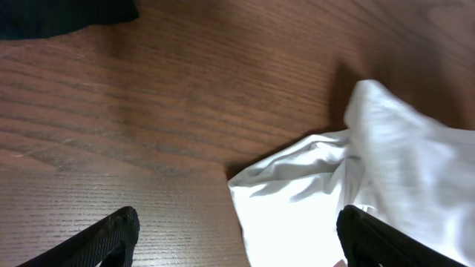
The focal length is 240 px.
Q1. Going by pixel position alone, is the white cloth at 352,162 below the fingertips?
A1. No.

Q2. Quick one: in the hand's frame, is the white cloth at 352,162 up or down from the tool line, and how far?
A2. Move the gripper 7 centimetres down.

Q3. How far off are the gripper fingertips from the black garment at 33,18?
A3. Distance is 18 centimetres.

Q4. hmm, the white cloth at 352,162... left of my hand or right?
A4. Confirmed: right.

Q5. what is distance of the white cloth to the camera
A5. It's 26 centimetres away.

